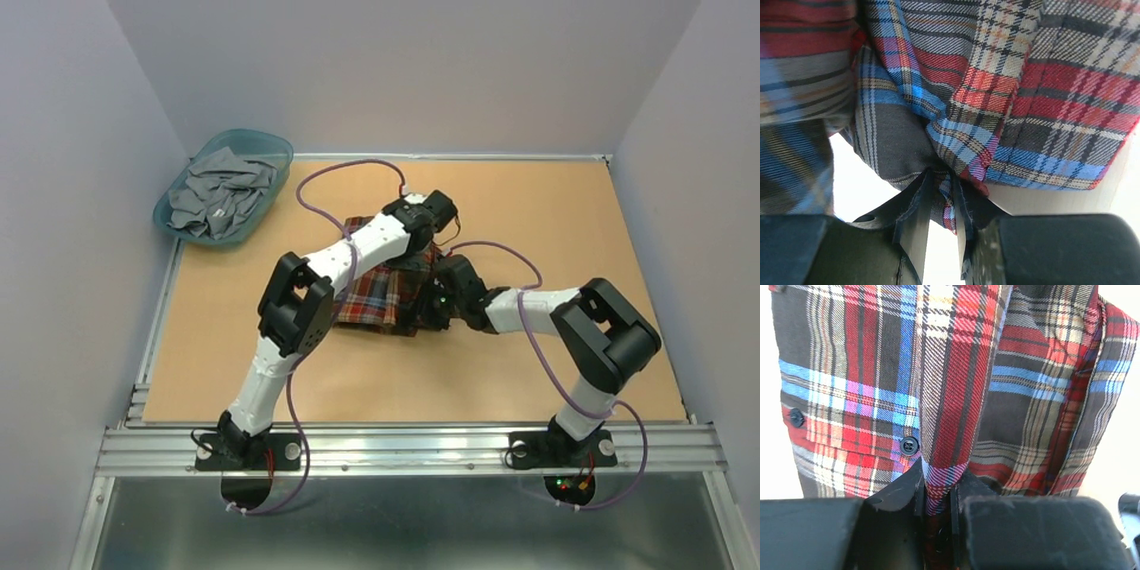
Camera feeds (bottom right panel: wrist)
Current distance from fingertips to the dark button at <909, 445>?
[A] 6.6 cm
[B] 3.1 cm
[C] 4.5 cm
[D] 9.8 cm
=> B
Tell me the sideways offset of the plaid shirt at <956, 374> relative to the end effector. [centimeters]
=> right: 0.7 cm
